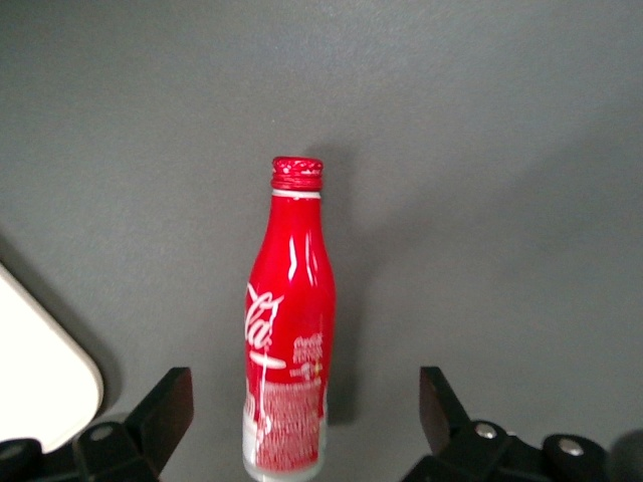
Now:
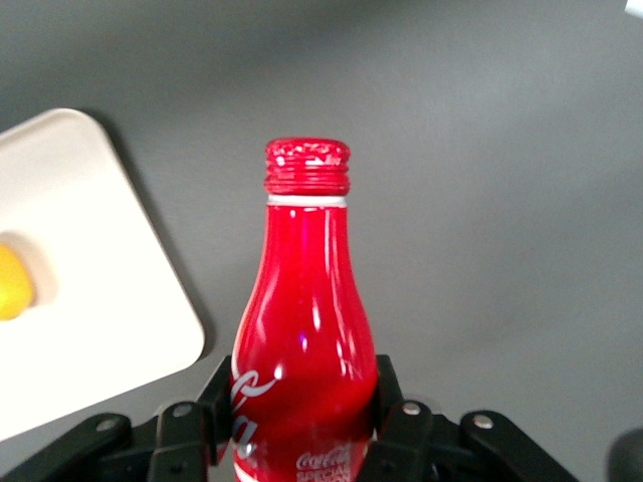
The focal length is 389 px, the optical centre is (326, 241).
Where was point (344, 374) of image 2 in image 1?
moved
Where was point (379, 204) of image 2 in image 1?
[280, 102]
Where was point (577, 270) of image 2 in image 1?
[624, 117]
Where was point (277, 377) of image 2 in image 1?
moved
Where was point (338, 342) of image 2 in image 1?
moved
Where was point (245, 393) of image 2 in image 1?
moved
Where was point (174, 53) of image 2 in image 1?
out of view
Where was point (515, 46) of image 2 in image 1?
out of view
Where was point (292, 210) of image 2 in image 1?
moved
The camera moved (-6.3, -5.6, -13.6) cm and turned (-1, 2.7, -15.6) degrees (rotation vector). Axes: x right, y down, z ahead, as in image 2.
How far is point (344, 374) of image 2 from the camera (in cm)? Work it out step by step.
Same point in image 1: it moved, so can't triangulate
Estimated depth ≈ 11.3 cm
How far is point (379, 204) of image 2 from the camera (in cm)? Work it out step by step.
Same point in image 1: (280, 102)
Lens distortion: small
With the camera's turn undone = (280, 102) rotated by (1, -2.7, 15.6) degrees = (302, 84)
Disparity in y = 84 - 204 = -120 px
Pixels from centre = 84 - 241 = -157 px
Depth = (focal length · move down - pixels from centre · move ahead) / disparity = (389 · (-5.6) - (-157) · (-13.6)) / (-120) = (-2178.4 - 2135.2) / (-120) = -4313.6 / (-120) = 35.9 cm
